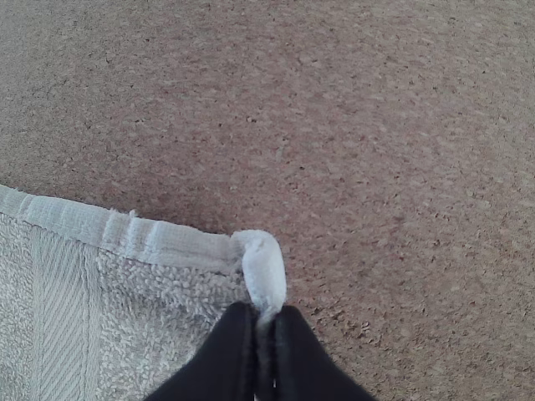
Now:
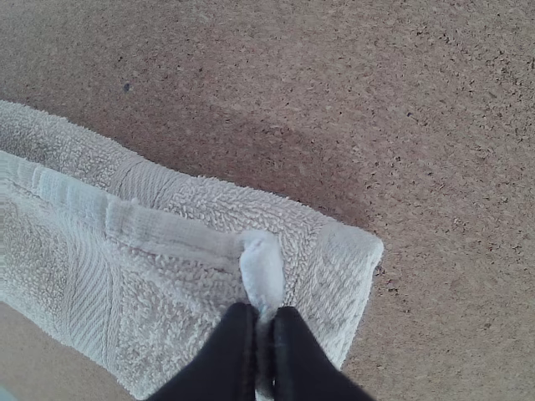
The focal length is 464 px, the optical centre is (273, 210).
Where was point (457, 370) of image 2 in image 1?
out of view
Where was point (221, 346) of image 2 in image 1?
on the gripper
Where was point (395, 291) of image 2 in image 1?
out of view
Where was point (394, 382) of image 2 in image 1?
out of view
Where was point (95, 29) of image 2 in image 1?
out of view
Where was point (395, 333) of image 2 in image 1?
out of view
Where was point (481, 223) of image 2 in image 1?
out of view
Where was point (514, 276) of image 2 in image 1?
out of view
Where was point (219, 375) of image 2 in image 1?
on the gripper
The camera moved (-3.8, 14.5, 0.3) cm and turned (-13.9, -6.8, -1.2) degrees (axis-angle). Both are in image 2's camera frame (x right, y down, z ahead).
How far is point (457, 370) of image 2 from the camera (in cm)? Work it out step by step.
In image 1: out of view, so can't triangulate
Depth by eye ~ 14.1 cm
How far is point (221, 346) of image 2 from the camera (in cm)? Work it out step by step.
In image 1: it moves with the camera, so can't triangulate
Depth by eye ~ 7.0 cm
